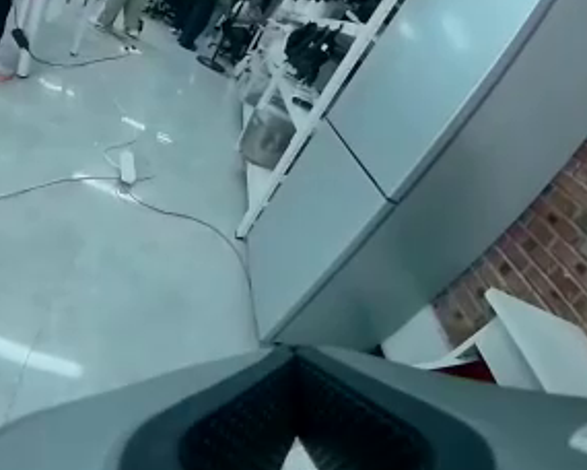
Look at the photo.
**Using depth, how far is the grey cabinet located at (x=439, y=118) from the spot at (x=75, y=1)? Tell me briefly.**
My estimate is 4.442 m.

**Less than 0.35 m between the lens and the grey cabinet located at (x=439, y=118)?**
no

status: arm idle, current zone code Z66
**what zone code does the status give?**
the zone code is Z66.

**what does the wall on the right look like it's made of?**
it looks like reddish-brown brick, or a covering with a brick pattern.

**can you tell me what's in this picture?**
it's a tilted view from above a gripper, showing a shiny pale floor with cables and a power strip, a big grey panelled unit beside cluttered shelving, some brick-patterned wall, and people's legs at the top.

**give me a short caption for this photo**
a gripper's view of a cluttered room with cables trailing across a shiny floor.

